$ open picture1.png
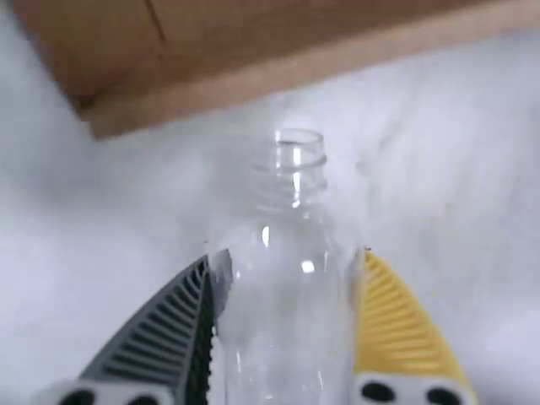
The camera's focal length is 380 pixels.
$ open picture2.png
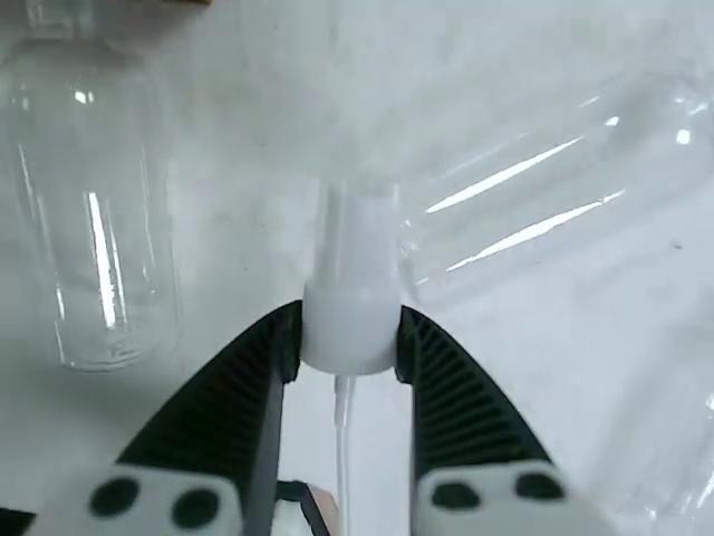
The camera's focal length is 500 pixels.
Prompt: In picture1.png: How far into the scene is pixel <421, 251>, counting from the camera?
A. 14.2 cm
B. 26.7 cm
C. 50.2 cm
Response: A.

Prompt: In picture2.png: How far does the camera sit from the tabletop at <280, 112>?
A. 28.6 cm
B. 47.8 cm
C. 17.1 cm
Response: C.

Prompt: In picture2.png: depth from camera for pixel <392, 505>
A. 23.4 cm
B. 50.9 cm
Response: A.

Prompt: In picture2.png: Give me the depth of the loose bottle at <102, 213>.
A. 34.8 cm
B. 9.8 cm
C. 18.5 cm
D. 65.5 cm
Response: C.

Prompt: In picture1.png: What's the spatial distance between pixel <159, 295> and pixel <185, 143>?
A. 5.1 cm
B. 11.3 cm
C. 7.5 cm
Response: A.

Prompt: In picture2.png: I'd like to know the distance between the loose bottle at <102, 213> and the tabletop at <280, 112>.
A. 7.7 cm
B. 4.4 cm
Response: A.

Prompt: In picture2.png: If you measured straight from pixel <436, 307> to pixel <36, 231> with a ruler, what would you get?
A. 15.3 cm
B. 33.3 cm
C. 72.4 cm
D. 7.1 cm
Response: A.

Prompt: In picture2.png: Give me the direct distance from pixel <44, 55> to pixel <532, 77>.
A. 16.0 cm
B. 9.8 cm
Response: A.

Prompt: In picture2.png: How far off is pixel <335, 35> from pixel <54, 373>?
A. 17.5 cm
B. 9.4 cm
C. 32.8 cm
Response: A.

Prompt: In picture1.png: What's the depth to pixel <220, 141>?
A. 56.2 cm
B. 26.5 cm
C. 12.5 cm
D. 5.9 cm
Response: C.

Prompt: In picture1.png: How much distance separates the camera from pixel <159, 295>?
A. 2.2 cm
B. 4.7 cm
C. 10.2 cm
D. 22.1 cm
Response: C.

